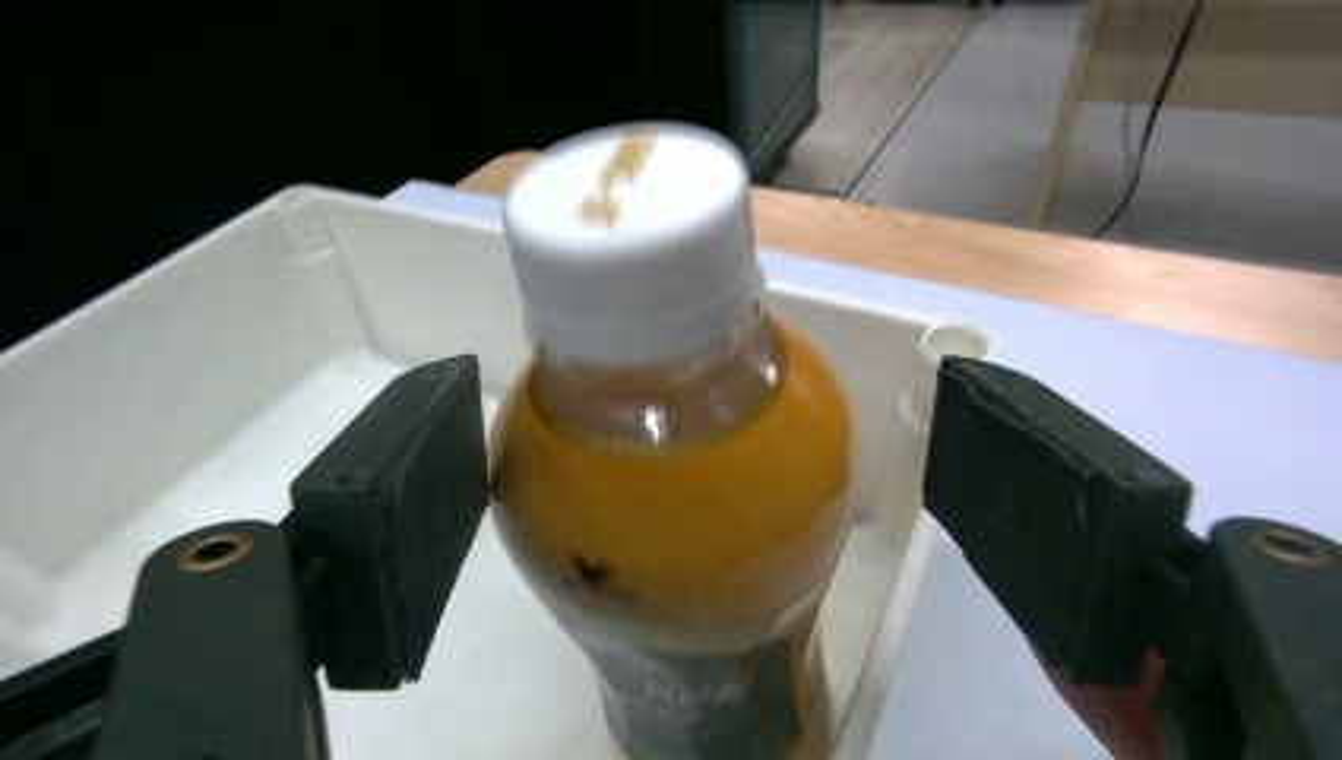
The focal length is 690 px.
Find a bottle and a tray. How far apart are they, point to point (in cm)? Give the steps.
Bottle: pixel (672, 457), depth ≈ 7.9 cm
Tray: pixel (185, 391), depth ≈ 27.8 cm
Offset in the image plane ≈ 19.7 cm
Depth offset = 27.8 - 7.9 = 19.9 cm
Distance = sqrt(offset in the image plane^2 + depth offset^2) = sqrt(19.7^2 + 19.9^2) = 28.0 cm
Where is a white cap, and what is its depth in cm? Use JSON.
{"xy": [628, 210], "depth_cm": 6.9}
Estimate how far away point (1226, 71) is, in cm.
111.0
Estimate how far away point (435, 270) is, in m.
0.283
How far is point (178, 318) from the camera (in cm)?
26.9
